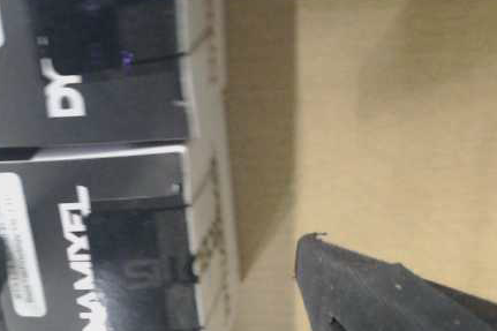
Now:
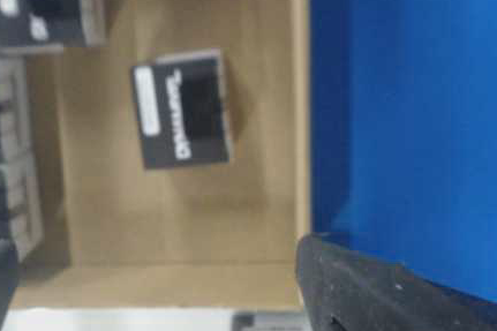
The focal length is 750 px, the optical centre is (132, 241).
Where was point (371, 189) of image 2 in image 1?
out of view
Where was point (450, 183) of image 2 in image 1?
out of view
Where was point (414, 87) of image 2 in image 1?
out of view
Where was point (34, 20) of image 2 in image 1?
[46, 68]
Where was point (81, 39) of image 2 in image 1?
[169, 118]
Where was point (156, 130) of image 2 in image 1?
out of view
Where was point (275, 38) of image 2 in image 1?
out of view
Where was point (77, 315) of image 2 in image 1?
out of view
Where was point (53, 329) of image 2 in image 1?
out of view
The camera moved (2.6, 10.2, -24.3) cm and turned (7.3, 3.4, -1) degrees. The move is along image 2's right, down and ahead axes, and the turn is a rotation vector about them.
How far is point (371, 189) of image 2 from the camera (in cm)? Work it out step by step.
Same point in image 1: out of view, so can't triangulate
Estimated depth ≈ 44.2 cm
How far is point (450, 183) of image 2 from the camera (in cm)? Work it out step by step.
Same point in image 1: out of view, so can't triangulate
Estimated depth ≈ 43.4 cm
